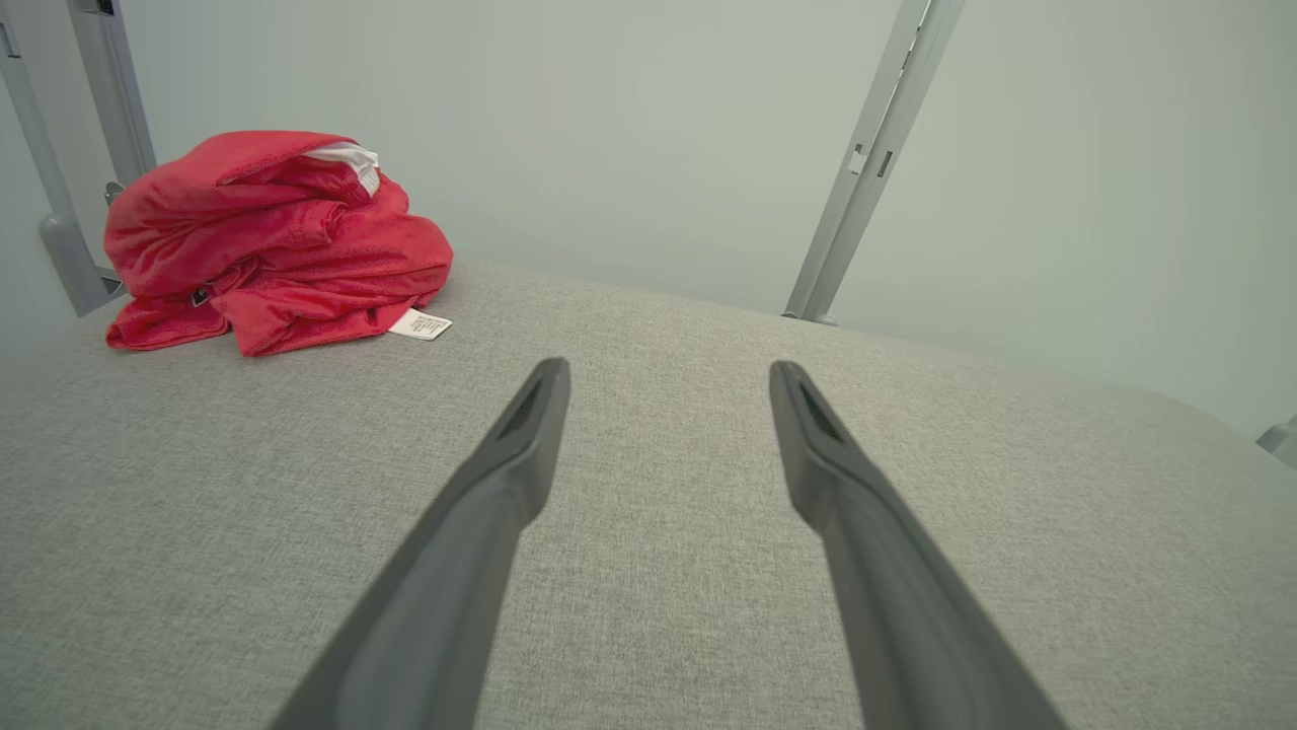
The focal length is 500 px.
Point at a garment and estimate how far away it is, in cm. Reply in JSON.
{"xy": [268, 241], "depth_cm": 28.2}
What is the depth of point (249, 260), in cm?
29.6
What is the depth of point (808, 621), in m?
0.214
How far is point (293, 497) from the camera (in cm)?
21.6
